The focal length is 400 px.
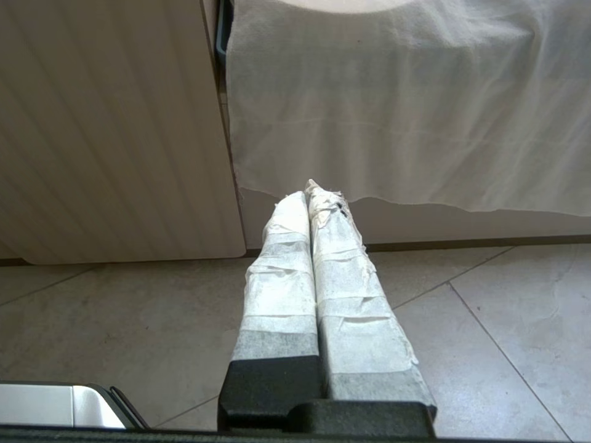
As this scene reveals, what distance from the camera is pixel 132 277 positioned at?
0.747 meters

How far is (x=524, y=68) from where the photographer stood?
1.402 feet

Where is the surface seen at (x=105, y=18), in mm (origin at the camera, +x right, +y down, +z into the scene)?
(-166, -178, 334)

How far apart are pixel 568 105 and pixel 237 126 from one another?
38.5 cm

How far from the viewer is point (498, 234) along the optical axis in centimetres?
73.2

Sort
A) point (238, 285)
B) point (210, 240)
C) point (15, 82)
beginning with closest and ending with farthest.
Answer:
1. point (15, 82)
2. point (210, 240)
3. point (238, 285)

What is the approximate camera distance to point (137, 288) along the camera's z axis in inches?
28.95

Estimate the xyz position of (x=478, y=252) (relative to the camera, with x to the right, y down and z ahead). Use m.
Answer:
(0.352, 0.061, 0.778)

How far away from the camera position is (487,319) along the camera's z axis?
710 mm

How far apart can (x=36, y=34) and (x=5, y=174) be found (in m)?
0.238

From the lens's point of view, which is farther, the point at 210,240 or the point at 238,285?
the point at 238,285

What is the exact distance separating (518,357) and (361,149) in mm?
466

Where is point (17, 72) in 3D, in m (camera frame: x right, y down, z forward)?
(-0.274, -0.147, 0.370)

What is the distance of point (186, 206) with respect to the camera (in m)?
0.579

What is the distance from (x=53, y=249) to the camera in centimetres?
66.8

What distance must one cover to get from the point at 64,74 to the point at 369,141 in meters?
0.343

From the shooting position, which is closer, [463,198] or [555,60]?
[555,60]

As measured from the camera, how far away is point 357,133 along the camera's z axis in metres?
0.482

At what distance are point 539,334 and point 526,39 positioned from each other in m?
0.514

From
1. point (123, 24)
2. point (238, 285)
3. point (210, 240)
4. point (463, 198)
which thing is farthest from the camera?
point (238, 285)

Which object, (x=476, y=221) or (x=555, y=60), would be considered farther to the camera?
(x=476, y=221)

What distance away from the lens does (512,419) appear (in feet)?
2.055

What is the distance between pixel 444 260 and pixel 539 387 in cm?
25.4
